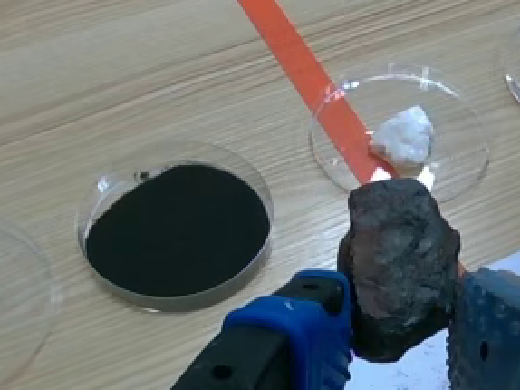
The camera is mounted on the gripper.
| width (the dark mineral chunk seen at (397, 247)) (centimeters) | 2.4 |
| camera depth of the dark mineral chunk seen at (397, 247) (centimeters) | 14.3 |
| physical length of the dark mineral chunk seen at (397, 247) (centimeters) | 3.7 |
